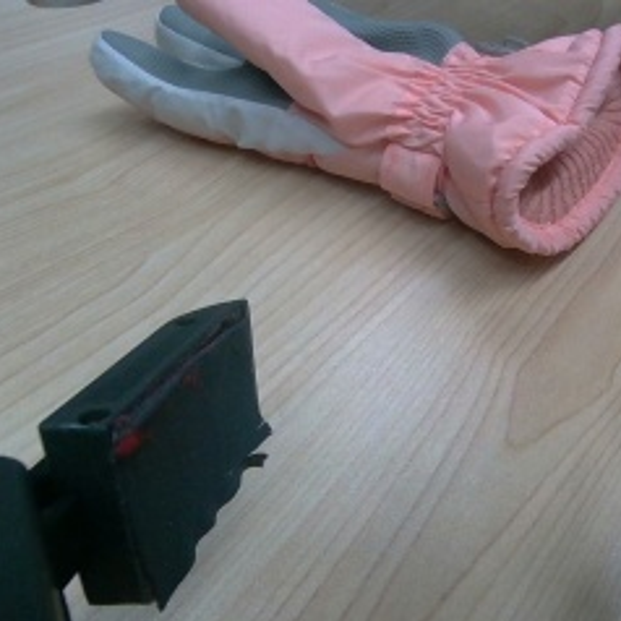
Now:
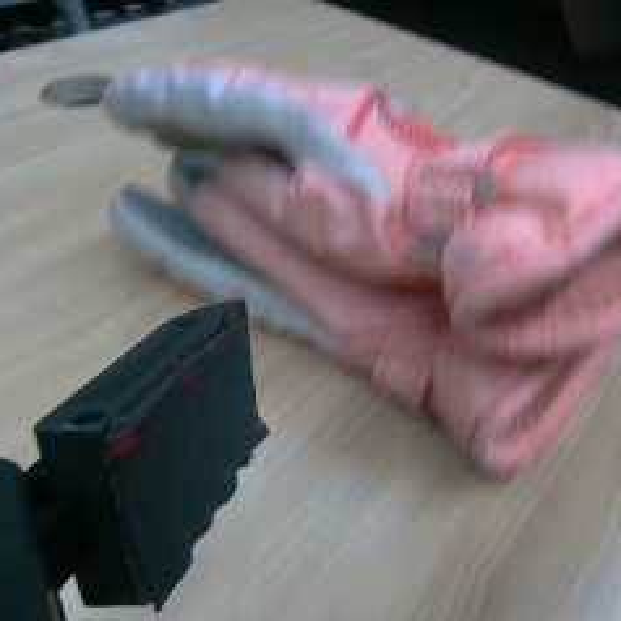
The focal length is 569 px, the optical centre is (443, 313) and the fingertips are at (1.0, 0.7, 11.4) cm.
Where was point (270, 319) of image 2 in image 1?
[271, 145]
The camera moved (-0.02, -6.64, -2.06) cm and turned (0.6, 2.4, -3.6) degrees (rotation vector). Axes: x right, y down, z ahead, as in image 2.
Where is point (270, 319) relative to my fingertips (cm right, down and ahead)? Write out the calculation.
Same point in image 1: (271, 145)
Lens distortion: small
Corrected for the turn = (271, 145) rotated by (-0.6, -2.4, 3.6) degrees = (256, 138)
Disparity in y = 138 − 319 = -181 px
Pixels from centre = 138 − 313 = -175 px
Depth = (focal length × move down − pixels from centre × move ahead) / disparity = (569 × (-6.64) − (-175) × (-2.06)) / (-181) = (-3778.16 − 360.5) / (-181) = -4138.66 / (-181) = 22.9 cm
Right of the camera = (x − centre x) × depth / focal length = (270 − 443) × 22.9 / 569 = -7.0 cm
Down from the camera = (y − centre y) × depth / focal length = (319 − 313) × 22.9 / 569 = 0.2 cm
Offset = (right, down, depth) − fingertips = (-7.0, 0.2, 22.9) − (1.0, 0.7, 11.4) = (-8.0, -0.5, 11.5) cm
Between the fingers? no
